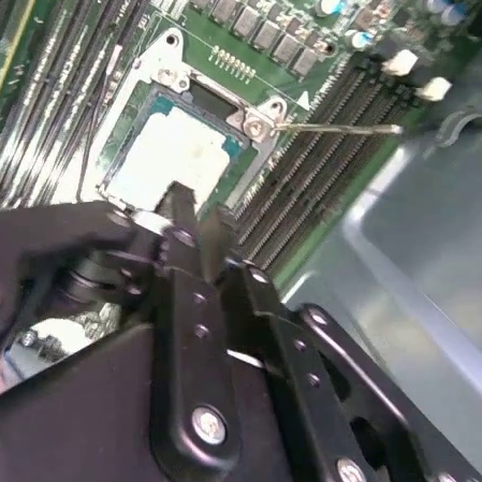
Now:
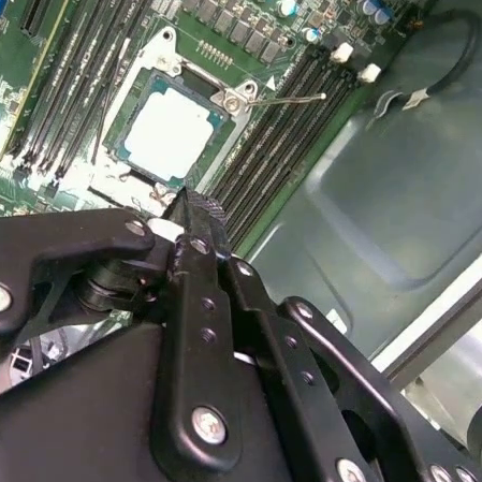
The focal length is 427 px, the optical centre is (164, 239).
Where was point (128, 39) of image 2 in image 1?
[120, 44]
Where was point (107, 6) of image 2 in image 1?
[94, 2]
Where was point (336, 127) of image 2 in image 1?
[383, 154]
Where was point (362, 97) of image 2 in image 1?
[418, 117]
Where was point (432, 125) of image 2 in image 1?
out of view
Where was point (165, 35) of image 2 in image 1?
[169, 40]
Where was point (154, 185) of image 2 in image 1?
hidden
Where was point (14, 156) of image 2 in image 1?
out of view
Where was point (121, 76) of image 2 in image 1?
[113, 92]
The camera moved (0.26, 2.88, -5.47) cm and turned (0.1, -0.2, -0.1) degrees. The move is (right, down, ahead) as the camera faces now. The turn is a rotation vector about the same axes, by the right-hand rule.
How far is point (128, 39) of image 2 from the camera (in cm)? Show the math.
Same point in image 1: (120, 44)
Lens distortion: small
Corrected for the turn = (120, 44) rotated by (-0.1, 0.2, 0.1) degrees = (122, 45)
Parallax in x = 122 - 128 = -6 px, too small to triangulate
Depth ≈ 23.9 cm
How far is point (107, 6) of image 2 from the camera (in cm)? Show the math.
Same point in image 1: (94, 2)
Lens distortion: small
Corrected for the turn = (94, 2) rotated by (-0.1, 0.2, 0.1) degrees = (96, 3)
Parallax in x = 96 - 107 = -11 px
Pixels from centre = 96 - 164 = -68 px
Depth = (focal length × move right - pixels from centre × move ahead) / parallax = (427 × 0.26 - (-68) × (-5.47)) / (-11) = (111.02 - 371.96) / (-11) = -260.94 / (-11) = 23.7 cm
